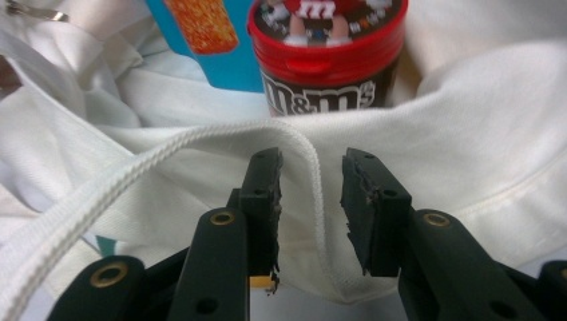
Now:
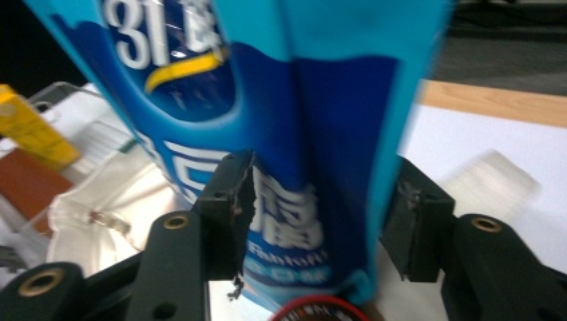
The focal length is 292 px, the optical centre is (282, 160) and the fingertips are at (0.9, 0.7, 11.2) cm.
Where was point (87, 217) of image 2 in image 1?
[4, 3]
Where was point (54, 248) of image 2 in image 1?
out of view
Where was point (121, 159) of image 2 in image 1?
out of view
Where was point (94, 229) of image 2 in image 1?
[17, 21]
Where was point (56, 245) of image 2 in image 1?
out of view
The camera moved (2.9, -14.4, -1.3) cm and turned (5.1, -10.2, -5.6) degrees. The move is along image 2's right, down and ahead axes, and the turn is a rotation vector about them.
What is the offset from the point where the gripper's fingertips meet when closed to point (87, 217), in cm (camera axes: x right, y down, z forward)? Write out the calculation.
Same point in image 1: (4, 3)
Lens distortion: small
Without the rotation = (4, 3) rotated by (-5.1, 10.2, 5.6) degrees = (110, 33)
Disparity in y = 33 - 217 = -184 px
Pixels from centre = 33 - 160 = -127 px
Depth = (focal length · move down - pixels from centre · move ahead) / disparity = (292 · (-14.4) - (-127) · (-1.3)) / (-184) = (-4204.8 - 165.1) / (-184) = -4369.9 / (-184) = 23.7 cm
Right of the camera ≈ -16.0 cm
Down from the camera ≈ 4.7 cm
Offset = (right, down, depth) - fingertips = (-16.0, 4.7, 23.7) - (0.9, 0.7, 11.2) = (-16.9, 4.0, 12.5) cm
Would closing now pinch that exact spot? no
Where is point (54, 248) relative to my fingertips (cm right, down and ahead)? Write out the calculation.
Same point in image 1: out of view, so can't triangulate
Depth by eye ≈ 20.1 cm
Right of the camera ≈ -15.9 cm
Down from the camera ≈ 6.1 cm
Offset = (right, down, depth) - fingertips = (-15.9, 6.1, 20.1) - (0.9, 0.7, 11.2) = (-16.8, 5.4, 8.9) cm
Would closing now pinch that exact spot? no
